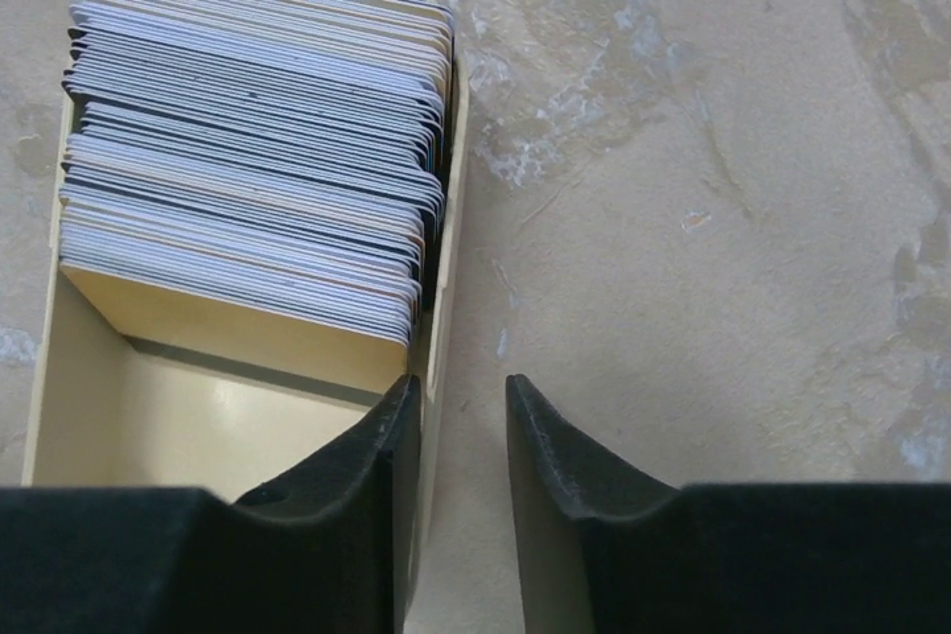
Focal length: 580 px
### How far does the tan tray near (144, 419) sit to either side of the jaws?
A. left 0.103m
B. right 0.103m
A.

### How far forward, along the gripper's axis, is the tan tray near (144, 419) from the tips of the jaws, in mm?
9mm

